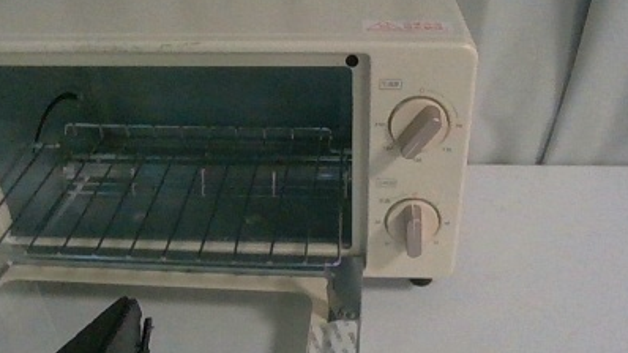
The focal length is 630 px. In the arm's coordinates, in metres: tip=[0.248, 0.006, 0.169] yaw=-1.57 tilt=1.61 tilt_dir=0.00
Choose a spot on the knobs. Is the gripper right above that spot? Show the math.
Knobs: at (418, 128)
Spot straight below the gripper: below the image
Offset right in the image ≈ 0.049 m
Offset up in the image ≈ 0.260 m
Image right, in the arm's axes = (cos(yaw), sin(yaw)) = (cos(-1.57), sin(-1.57)) = (0.001, -1.000)
Image up, in the arm's axes = (-sin(yaw), cos(yaw)) = (1.000, 0.001)
Move = offset right × image right + offset up × image up = 0.049 × (0.001, -1.000) + 0.260 × (1.000, 0.001) = (0.260, -0.049) m
Target = tip + move = (0.248, 0.006) + (0.260, -0.049) = (0.508, -0.043) m
Distance to move = √(0.260² + (-0.049)²) = 0.265 m
Lined up (within 0.02 m)? 0.265 ≥ 0.02, so no
